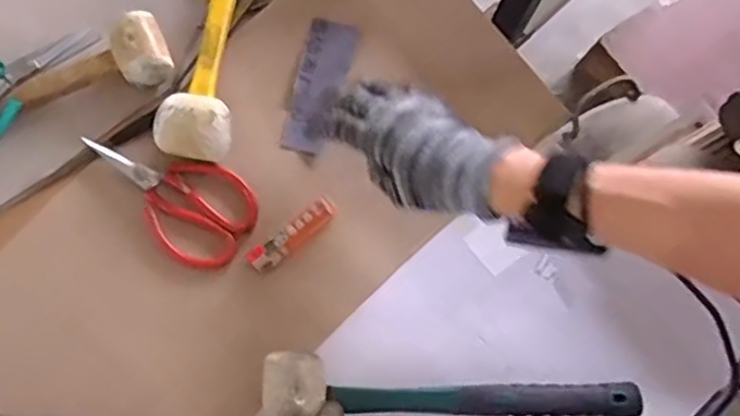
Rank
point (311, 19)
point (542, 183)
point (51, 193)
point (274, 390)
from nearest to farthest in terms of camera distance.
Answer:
1. point (542, 183)
2. point (274, 390)
3. point (51, 193)
4. point (311, 19)

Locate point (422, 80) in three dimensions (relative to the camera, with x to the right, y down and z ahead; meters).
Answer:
(0.040, -0.107, 0.605)

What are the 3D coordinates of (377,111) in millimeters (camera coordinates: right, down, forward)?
(2, -68, 509)

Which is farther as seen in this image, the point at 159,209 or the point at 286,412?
the point at 159,209

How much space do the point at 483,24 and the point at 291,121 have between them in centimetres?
17.7

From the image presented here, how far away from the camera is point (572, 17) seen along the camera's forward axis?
5.255 feet

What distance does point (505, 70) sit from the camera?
23.52 inches

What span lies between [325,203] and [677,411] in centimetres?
32.4

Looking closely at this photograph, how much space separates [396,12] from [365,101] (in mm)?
133

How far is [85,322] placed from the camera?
1.656 ft

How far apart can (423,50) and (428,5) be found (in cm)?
3.7

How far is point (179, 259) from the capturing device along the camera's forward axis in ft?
1.767

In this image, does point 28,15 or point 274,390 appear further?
point 28,15

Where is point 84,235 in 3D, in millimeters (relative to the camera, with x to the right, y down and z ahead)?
(-239, 23, 533)

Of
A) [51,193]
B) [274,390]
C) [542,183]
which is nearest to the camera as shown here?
[542,183]

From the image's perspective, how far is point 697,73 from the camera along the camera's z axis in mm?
1464

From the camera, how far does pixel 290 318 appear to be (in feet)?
1.819

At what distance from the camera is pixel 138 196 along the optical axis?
55.0 centimetres

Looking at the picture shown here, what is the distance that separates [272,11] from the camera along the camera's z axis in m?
0.621

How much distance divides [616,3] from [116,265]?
1366 millimetres

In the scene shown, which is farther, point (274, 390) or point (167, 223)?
point (167, 223)

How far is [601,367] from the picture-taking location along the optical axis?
57.2cm

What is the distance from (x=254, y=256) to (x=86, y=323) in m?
0.145
